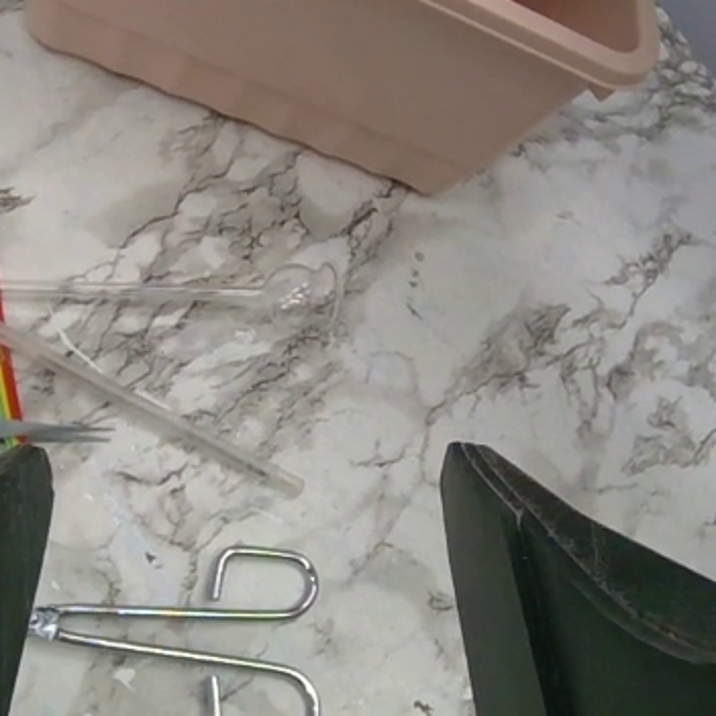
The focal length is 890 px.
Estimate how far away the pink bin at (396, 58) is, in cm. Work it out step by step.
Actual size ≈ 29.1 cm
Edge pixels: (29, 22), (655, 22)
Size in pixels = 655 - 29 = 626 px
Depth = focal length * actual size / size in pixels = 890 * 29.1 / 626 = 41.4 cm
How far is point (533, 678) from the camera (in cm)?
9.8
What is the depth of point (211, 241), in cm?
43.3
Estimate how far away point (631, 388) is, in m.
0.514
